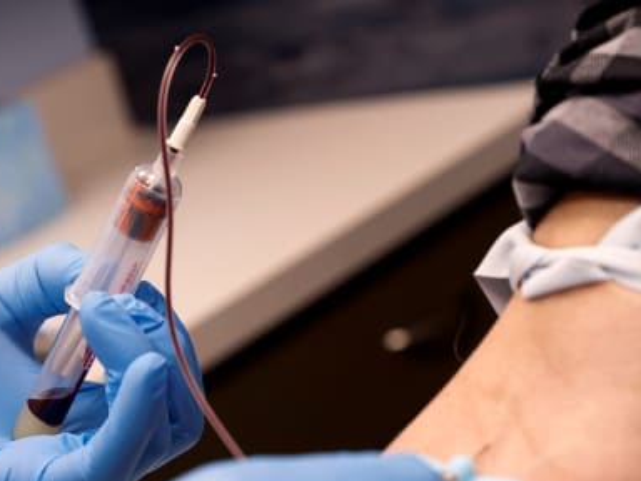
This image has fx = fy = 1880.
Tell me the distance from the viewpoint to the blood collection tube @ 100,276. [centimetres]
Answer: 76.3 centimetres.
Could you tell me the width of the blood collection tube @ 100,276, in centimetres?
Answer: 2.3 centimetres.
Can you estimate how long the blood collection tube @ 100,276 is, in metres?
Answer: 0.131 metres.
